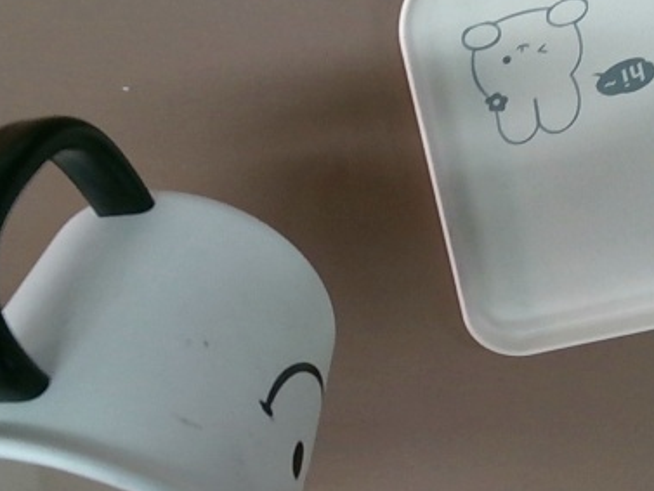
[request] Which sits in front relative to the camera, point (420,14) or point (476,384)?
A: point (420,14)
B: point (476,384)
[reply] A
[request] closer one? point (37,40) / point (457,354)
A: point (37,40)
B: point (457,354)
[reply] A
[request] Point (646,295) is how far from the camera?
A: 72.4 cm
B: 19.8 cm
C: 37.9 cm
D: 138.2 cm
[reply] C
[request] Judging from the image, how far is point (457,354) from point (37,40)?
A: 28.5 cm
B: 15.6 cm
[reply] A
